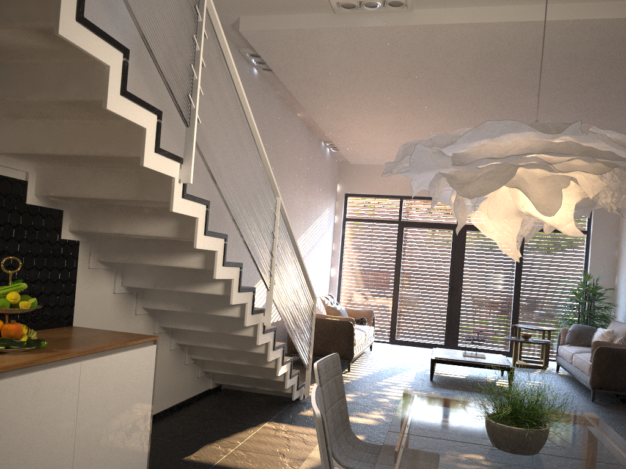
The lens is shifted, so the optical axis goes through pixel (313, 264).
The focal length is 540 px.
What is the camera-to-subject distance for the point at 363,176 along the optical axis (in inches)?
421

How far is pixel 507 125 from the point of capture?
1.73m

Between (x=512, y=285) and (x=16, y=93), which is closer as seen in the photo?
(x=16, y=93)

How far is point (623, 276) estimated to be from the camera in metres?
9.14

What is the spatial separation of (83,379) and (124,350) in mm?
370

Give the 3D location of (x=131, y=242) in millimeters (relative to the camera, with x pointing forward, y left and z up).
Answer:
(3483, 1166, 139)

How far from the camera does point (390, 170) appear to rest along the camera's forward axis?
215 centimetres

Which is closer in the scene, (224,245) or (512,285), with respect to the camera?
(224,245)

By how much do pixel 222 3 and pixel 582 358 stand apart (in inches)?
242

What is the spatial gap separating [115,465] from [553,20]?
14.3 ft

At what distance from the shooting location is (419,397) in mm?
2901

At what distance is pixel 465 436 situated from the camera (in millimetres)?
2234

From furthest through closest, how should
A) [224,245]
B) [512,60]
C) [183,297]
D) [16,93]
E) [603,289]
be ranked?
[603,289] → [512,60] → [183,297] → [224,245] → [16,93]

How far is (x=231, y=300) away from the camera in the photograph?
3568mm

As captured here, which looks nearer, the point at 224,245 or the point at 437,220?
the point at 224,245

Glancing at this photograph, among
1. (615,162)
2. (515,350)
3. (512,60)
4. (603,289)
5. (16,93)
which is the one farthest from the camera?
(603,289)

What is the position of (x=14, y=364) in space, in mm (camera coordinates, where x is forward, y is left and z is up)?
(2164, 1191, -400)

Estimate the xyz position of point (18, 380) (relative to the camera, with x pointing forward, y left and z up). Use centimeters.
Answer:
(218, 118, -47)

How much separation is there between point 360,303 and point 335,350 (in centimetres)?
359

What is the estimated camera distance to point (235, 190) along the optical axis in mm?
3339

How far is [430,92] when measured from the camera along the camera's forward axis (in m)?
6.05

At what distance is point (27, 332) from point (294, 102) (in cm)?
540

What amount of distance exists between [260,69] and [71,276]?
3.60 m
